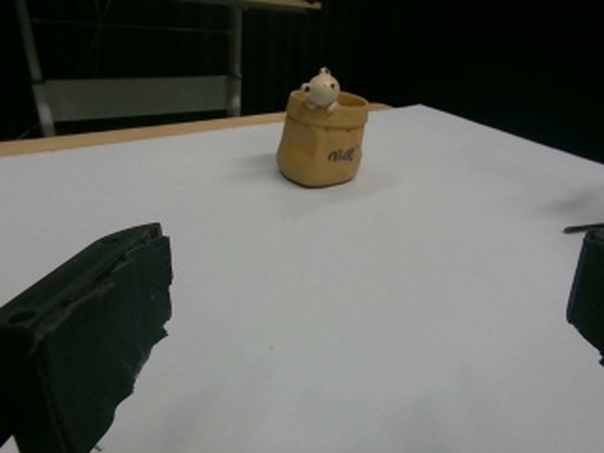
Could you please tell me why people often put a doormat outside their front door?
People use it to wipe dirt and moisture off their shoes before going inside.
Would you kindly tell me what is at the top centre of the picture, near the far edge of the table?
It is a small sack-shaped container with a little animal-like figure on its rim.
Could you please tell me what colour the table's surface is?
White
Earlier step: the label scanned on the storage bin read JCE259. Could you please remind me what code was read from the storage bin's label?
JCE259
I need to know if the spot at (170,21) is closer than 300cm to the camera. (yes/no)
yes
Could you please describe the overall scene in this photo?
A small tan, sack-shaped container with a little white animal-like figure on its rim stands towards the far side of a white tabletop. Dark, rough-edged gripper fingers show at the left and right edges. Behind the table, a pale metal frame stands against a very dark background.
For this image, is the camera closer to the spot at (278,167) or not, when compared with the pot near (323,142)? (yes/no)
no
